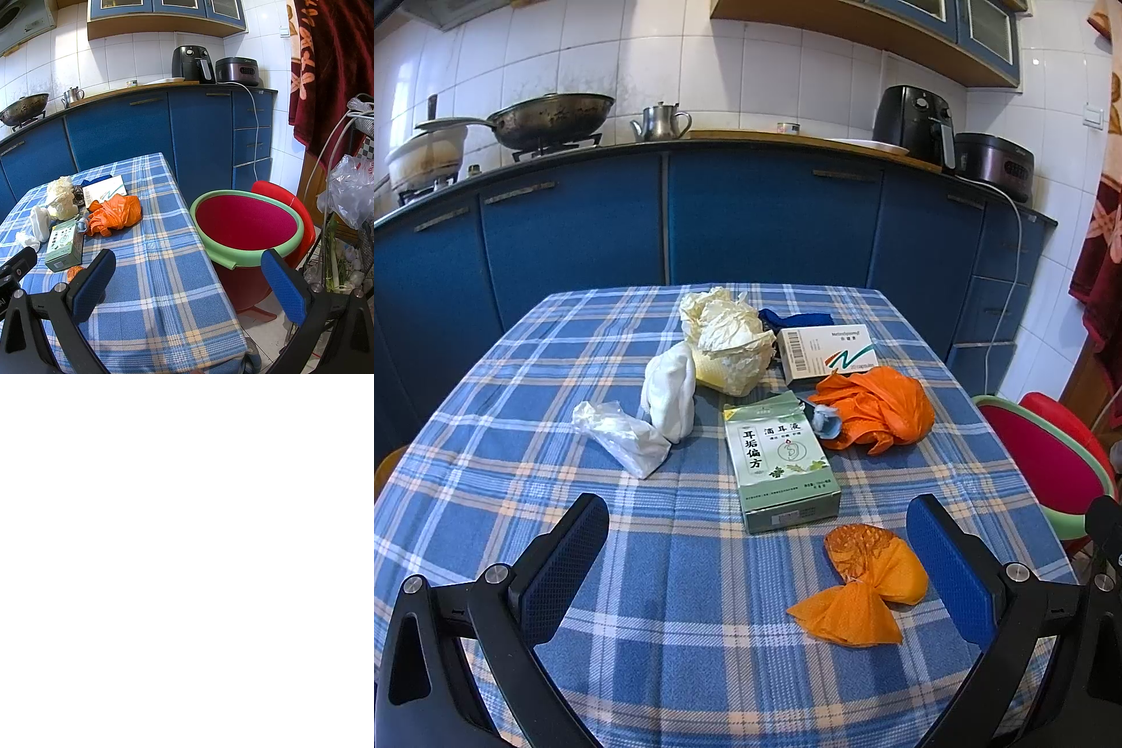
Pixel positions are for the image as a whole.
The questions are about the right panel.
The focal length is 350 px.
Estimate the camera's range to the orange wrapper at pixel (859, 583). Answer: About 150 mm.
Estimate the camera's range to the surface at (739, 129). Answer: About 974 mm.
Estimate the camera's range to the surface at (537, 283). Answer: About 619 mm.
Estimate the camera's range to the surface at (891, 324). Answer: About 443 mm.
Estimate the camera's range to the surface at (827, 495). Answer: About 187 mm.
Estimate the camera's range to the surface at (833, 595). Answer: About 152 mm.
